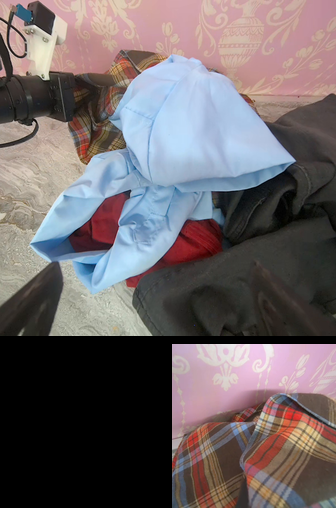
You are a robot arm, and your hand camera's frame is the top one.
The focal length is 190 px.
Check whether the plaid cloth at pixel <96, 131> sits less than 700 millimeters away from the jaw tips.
yep

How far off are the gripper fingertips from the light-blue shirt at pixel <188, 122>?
Approximately 16.4 centimeters.

